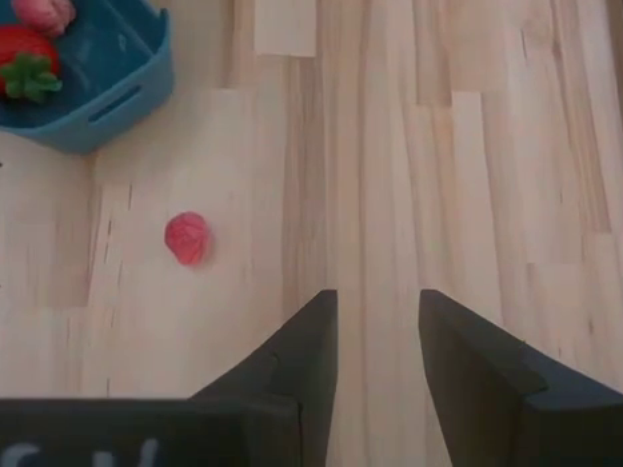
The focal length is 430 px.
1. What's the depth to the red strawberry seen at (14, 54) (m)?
Around 0.230 meters.
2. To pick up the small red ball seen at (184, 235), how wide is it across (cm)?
Around 2.4 centimeters.
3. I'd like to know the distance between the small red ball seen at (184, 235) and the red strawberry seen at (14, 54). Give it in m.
Around 0.132 meters.
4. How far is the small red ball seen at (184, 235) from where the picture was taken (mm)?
Around 241 millimeters.
